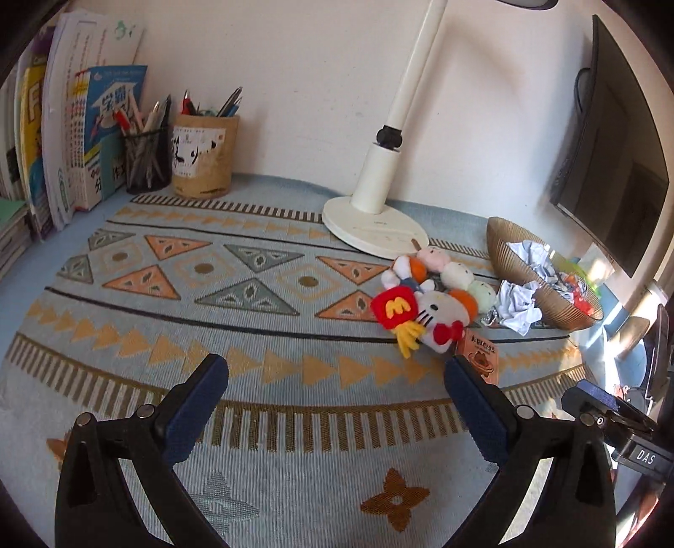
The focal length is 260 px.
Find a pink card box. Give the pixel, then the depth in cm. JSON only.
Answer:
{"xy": [480, 356], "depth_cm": 19.0}

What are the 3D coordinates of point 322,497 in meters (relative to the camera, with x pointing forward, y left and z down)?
(0.104, 0.007, 0.117)

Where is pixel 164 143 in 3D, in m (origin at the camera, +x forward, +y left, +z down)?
(0.295, 0.264, -0.213)

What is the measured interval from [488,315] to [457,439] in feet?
0.579

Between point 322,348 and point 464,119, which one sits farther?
point 464,119

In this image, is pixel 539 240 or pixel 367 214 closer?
pixel 367 214

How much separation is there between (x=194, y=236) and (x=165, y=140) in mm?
205

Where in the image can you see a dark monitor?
(611,169)

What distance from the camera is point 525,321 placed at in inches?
9.51

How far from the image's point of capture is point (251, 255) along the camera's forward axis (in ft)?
0.831

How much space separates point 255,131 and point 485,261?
0.445 m

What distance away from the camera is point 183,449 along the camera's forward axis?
0.193 ft

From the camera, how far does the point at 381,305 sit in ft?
0.698

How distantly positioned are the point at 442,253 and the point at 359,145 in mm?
223

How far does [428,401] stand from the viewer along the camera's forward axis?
17.0 centimetres

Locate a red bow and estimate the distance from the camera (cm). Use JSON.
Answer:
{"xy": [443, 334], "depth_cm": 18.9}

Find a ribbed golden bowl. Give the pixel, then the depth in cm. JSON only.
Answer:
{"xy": [514, 261], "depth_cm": 27.6}

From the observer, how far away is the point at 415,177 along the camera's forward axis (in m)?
0.423

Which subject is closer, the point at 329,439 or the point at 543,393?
the point at 329,439

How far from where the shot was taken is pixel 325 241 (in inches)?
12.19

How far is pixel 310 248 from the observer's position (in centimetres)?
29.0
